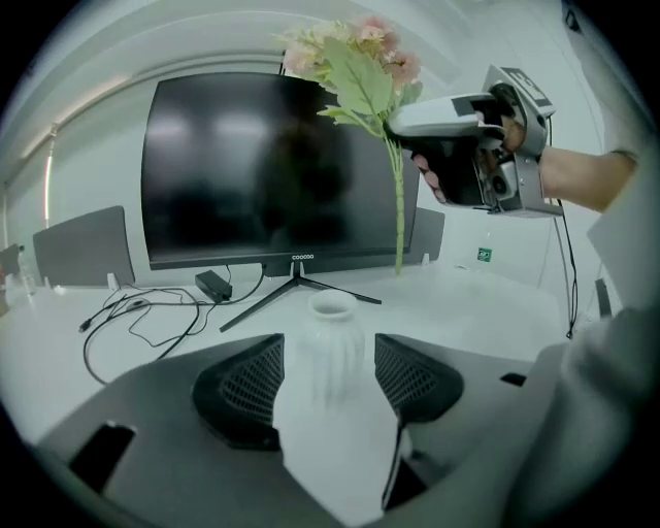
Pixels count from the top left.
more distant: the surface at x=394, y=144 or the surface at x=357, y=222: The surface at x=357, y=222
the surface at x=390, y=232 vs the surface at x=294, y=162 nearer: The surface at x=294, y=162
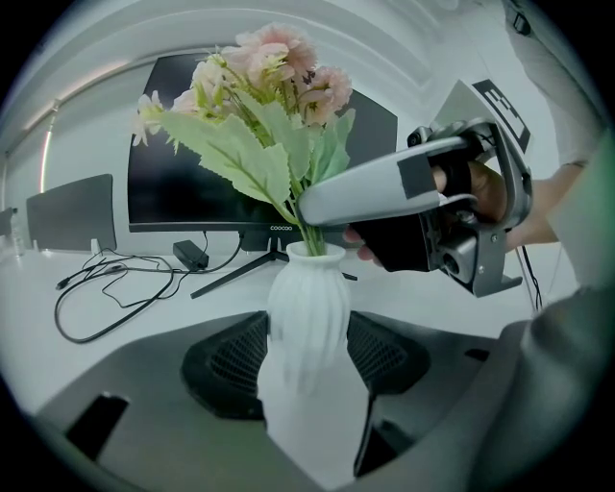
more distant: the flower stems at x=307, y=231 or the surface at x=426, y=276: The surface at x=426, y=276
the ribbed vase at x=307, y=304 vs the surface at x=431, y=177 nearer: The surface at x=431, y=177
